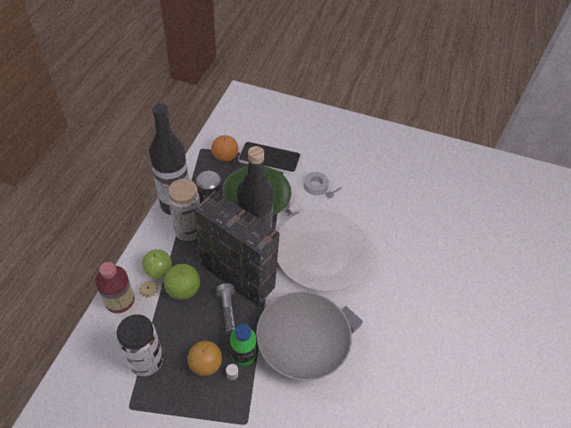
1. Looking at this photo, what's the depth of the plate at (323, 250)? Answer in inches. Tell me briefly.
48.7 in from the camera.
2. Camera-to-bottle at (243, 345) range? Answer in inches. Tell me briefly.
Its depth is about 39.3 in.
3. How far off is the jar at (139, 345) from whoever took this picture? Answer in inches. Tell me briefly.
It's roughly 36.7 in from the lens.
4. Quick one: depth of point (196, 287)? Answer in inches. Tell me briefly.
43.9 in.
5. For the log: distance between the bottle at (243, 345) and the plate at (323, 250)? Answer in inches. Tell me briefly.
~13.0 in
